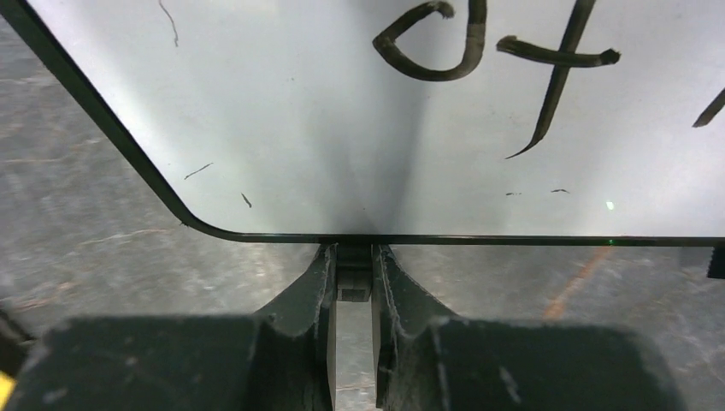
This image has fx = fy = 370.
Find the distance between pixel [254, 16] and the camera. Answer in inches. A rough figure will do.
I'd estimate 3 in.
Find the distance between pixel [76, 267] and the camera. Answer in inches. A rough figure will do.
I'd estimate 6 in.
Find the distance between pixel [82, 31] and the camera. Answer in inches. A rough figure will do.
I'd estimate 3 in.
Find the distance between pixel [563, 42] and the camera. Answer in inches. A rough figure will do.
I'd estimate 3 in.
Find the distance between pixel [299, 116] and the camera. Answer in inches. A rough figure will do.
I'd estimate 3 in.
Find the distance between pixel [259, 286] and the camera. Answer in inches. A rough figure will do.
I'd estimate 6 in.
